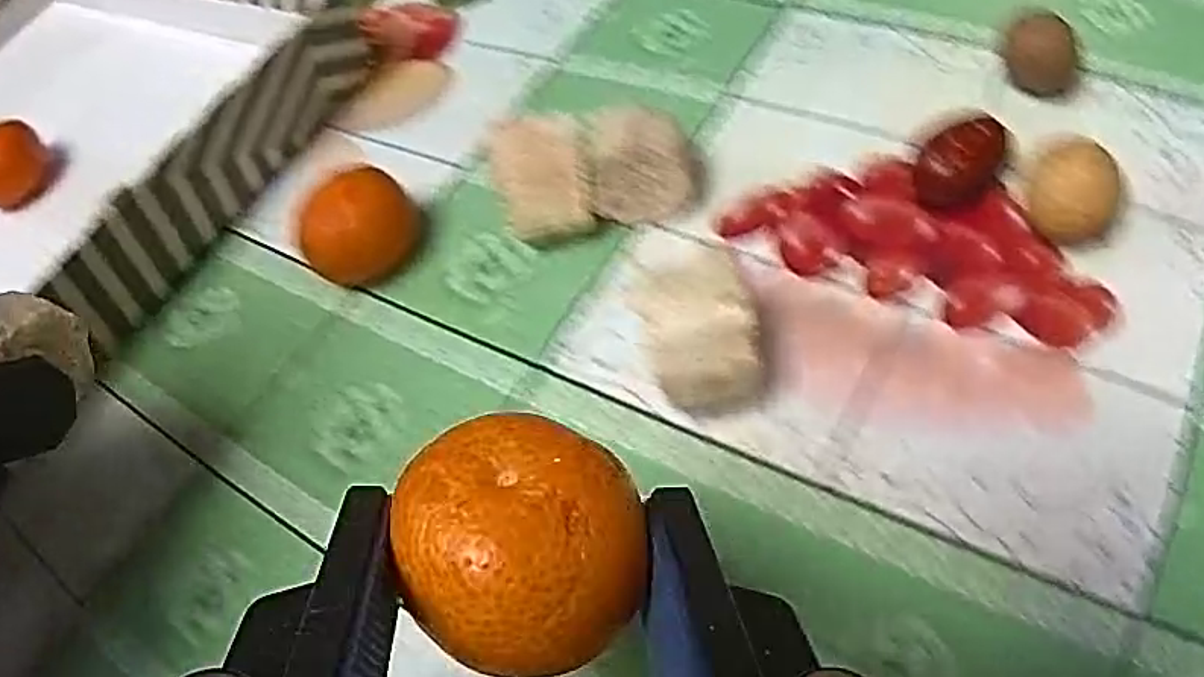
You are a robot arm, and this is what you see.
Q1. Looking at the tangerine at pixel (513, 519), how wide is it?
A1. roughly 2.9 centimeters

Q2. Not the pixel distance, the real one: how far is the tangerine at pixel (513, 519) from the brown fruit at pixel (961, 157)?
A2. roughly 14.5 centimeters

